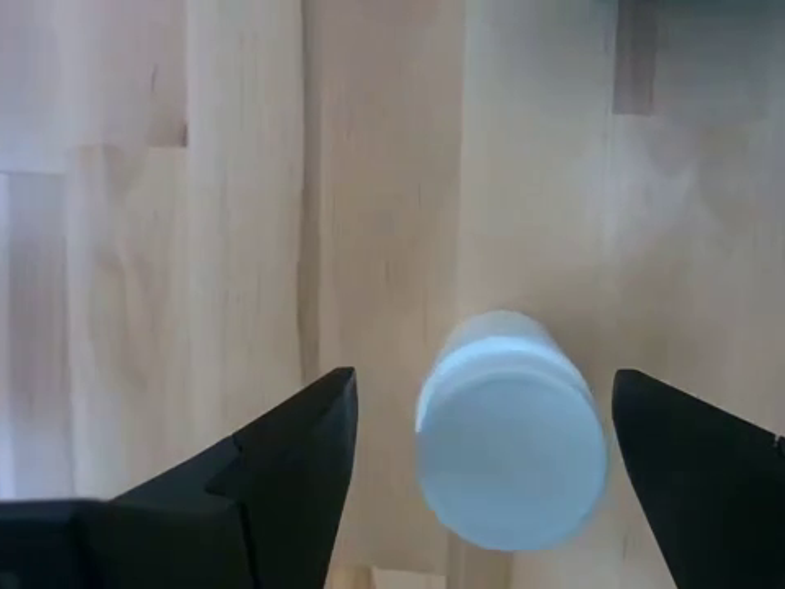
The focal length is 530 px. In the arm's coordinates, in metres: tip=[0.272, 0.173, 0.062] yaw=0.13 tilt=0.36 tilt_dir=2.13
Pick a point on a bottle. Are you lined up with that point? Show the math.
Bottle: at (512, 432)
Going straight down, the gripper lands at: (488, 392)
Gap right in the image: about 0.005 m
Gap up in the image: about -0.005 m
Image right, in the arm's axes = (cos(yaw), sin(yaw)) = (cos(0.13), sin(0.13)) = (0.992, 0.130)
Image up, in the arm's axes = (-sin(yaw), cos(yaw)) = (-0.130, 0.992)
Move = gap right * image right + gap up * image up = 0.005 * (0.992, 0.130) + (-0.005) * (-0.130, 0.992) = (0.006, -0.004) m
Target = tip + move = (0.272, 0.173) + (0.006, -0.004) = (0.278, 0.169) m
Distance to move = sqrt(0.006^2 + (-0.004)^2) = 0.007 m
Lined up (within 0.02 m)? 0.007 < 0.02, so yes
